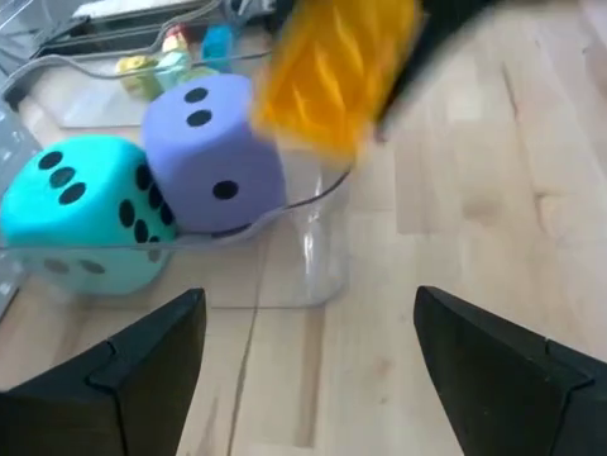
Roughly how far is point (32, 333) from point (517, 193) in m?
0.348

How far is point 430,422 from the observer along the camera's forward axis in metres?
0.206

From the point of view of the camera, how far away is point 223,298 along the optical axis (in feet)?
0.879

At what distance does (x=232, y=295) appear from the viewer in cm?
26.8

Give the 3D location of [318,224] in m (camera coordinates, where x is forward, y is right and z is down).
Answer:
(0.294, 0.010, -0.002)

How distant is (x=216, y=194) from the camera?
0.872 ft

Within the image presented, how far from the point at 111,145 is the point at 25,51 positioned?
14.16 inches

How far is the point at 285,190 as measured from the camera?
0.954 feet

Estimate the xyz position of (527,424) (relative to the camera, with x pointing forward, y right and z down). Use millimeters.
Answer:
(67, 36, 31)

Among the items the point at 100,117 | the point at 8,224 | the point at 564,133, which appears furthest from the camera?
the point at 100,117

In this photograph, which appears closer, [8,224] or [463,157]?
[8,224]

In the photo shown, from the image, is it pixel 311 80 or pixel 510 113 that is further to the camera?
pixel 510 113

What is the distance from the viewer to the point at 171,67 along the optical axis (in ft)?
1.369

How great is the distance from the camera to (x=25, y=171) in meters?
0.248

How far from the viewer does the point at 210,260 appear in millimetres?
288

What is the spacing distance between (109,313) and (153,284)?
0.116 feet

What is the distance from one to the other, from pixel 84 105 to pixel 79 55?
5.18 inches

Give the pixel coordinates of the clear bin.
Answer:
[304, 209]
